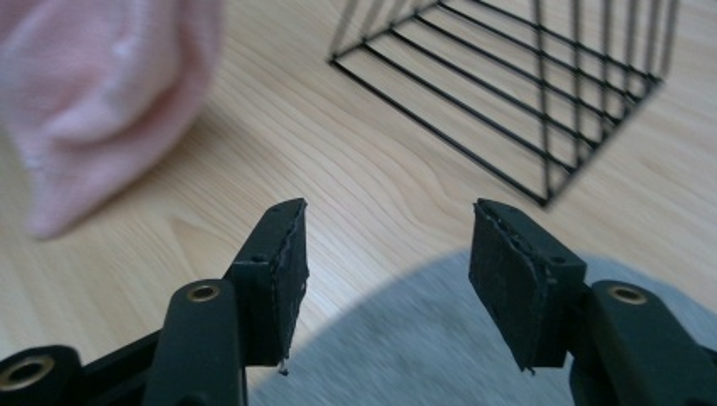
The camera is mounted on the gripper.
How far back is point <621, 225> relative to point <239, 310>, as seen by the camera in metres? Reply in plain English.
Just about 0.131 m.
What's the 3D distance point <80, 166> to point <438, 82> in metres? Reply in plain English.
Estimated: 0.238 m.
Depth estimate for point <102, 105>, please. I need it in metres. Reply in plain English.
Its depth is about 0.185 m.
